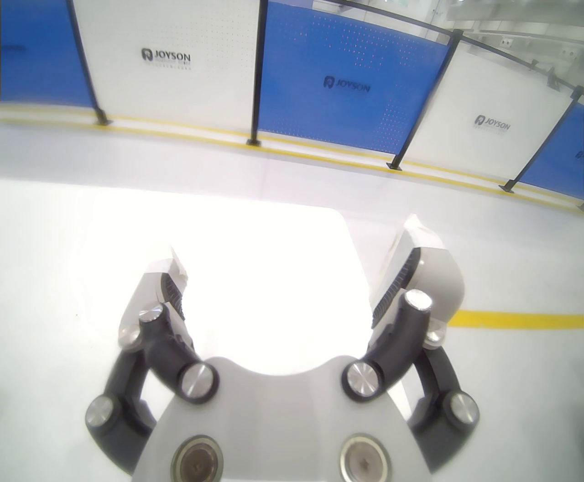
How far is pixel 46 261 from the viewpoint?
29.1 cm

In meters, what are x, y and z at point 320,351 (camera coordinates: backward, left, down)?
(-0.263, -0.042, 0.145)

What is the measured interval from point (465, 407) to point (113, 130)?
2.624 metres

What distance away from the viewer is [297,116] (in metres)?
1.940

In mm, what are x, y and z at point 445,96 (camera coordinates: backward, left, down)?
(-1770, -1372, -1164)

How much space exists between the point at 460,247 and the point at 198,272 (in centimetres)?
184.2

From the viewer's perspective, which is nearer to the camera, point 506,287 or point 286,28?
point 506,287

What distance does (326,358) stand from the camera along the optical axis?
25.7 cm

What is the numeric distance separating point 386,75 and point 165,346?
2249 millimetres

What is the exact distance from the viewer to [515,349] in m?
1.057

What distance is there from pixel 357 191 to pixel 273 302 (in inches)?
66.34

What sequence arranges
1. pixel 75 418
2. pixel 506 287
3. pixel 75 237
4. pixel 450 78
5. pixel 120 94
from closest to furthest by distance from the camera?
pixel 75 418
pixel 75 237
pixel 506 287
pixel 450 78
pixel 120 94

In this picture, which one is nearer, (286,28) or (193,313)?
(193,313)

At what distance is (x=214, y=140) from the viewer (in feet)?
6.573

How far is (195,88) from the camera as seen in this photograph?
5.900ft

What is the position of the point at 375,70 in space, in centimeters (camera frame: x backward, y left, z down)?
(-167.7, -71.5, -128.7)

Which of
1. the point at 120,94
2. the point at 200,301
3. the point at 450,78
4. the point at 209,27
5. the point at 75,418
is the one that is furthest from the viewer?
the point at 120,94

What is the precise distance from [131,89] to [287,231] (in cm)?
228.5

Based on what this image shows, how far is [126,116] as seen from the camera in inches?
76.92

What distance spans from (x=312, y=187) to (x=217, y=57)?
125.0 centimetres

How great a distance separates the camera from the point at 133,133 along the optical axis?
191.6 cm

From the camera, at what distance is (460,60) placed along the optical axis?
158.9cm
